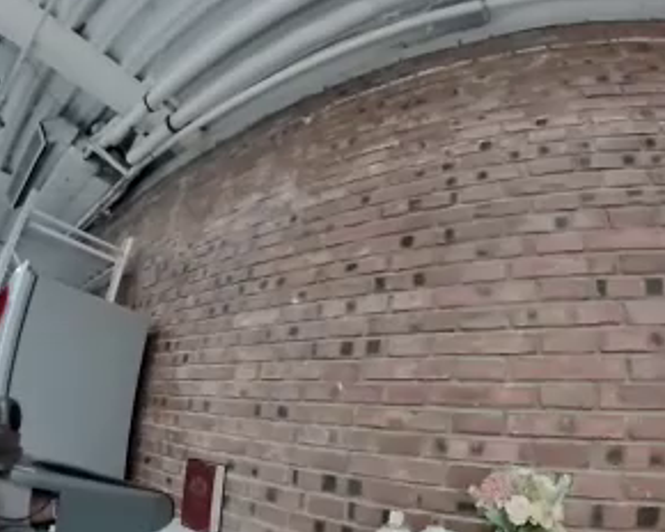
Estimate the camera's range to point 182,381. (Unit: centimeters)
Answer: about 124.5 cm
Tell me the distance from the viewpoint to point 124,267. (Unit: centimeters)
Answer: about 210.3 cm
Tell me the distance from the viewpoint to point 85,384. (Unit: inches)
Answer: about 45.4 in
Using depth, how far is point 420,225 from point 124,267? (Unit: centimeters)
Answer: about 190.3 cm
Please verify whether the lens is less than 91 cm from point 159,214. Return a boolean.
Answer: false
